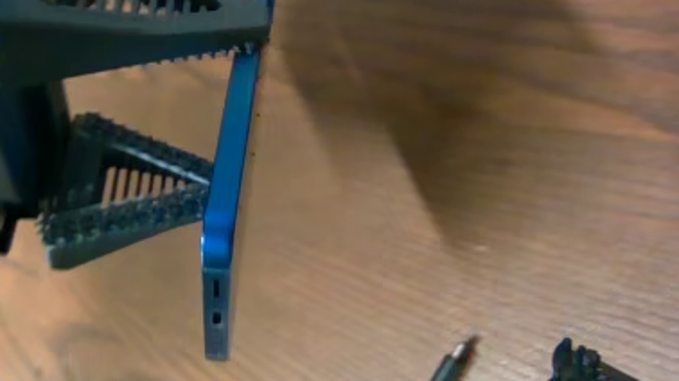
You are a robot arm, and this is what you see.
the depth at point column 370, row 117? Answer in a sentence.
From the viewpoint of this photo, point column 370, row 117 is 29.1 cm away.
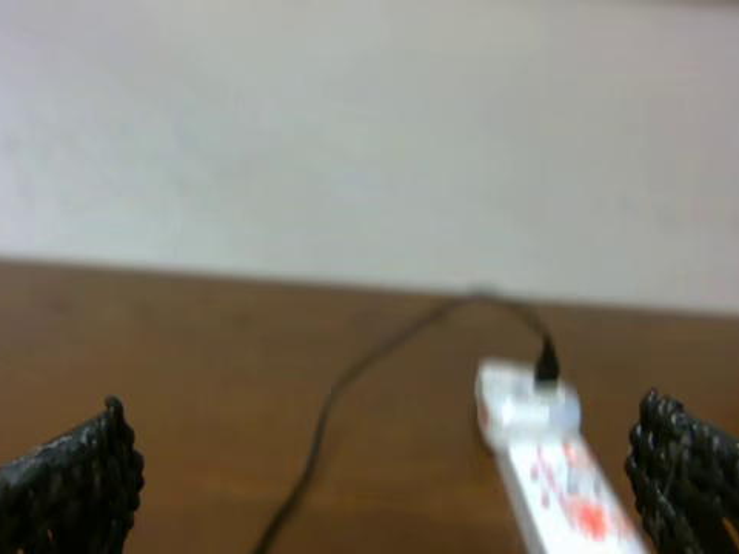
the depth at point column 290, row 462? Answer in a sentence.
From the viewpoint of this photo, point column 290, row 462 is 35.9 cm away.
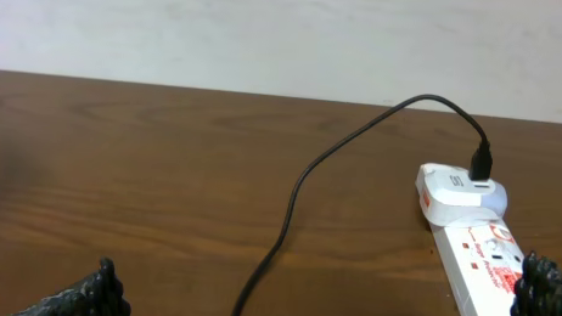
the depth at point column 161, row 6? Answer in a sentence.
From the viewpoint of this photo, point column 161, row 6 is 56.7 cm away.
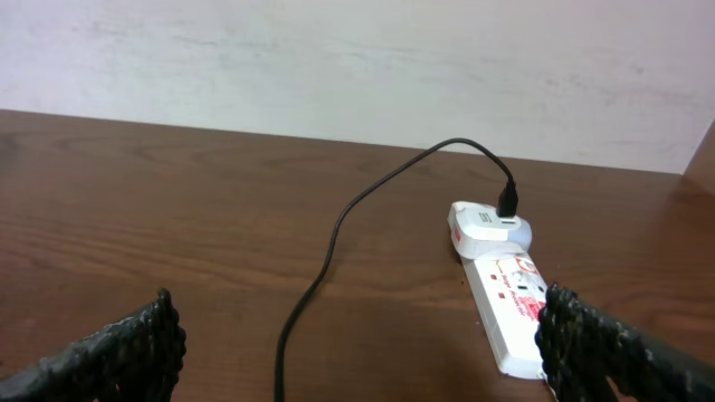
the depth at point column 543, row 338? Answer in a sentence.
From the viewpoint of this photo, point column 543, row 338 is 8.9 cm away.
